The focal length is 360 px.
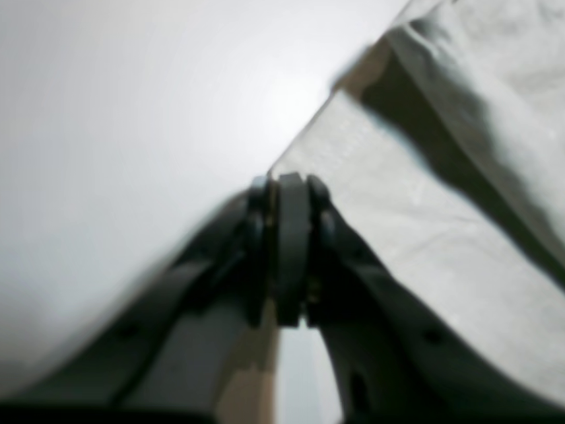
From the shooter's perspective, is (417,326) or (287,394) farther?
(287,394)

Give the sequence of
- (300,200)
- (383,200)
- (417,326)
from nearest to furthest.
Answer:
(417,326)
(300,200)
(383,200)

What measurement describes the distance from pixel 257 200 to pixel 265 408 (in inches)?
2.63

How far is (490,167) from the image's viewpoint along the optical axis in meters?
0.134

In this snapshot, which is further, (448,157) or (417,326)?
(448,157)

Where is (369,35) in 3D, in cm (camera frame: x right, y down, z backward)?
(3.1, -6.3, -13.0)

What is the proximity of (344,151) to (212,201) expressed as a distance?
49mm

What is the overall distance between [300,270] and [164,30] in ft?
0.280

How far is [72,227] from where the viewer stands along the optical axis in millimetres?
104

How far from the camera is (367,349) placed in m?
0.072

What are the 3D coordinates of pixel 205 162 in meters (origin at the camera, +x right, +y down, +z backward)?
(-0.024, -0.016, -0.113)

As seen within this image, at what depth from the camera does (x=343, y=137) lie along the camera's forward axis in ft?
0.411

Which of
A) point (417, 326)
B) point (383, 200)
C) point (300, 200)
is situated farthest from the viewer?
point (383, 200)

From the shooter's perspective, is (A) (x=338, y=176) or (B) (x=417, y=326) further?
(A) (x=338, y=176)

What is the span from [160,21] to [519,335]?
17.3cm

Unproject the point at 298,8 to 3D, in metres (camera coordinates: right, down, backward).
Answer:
(0.005, -0.069, -0.124)

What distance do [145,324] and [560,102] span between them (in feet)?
0.582

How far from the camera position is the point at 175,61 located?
0.371ft

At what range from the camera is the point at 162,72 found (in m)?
0.112

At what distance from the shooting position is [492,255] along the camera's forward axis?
0.139m

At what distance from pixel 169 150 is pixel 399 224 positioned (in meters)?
0.082

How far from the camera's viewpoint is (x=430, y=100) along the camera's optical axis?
12.9cm

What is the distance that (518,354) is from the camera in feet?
0.459
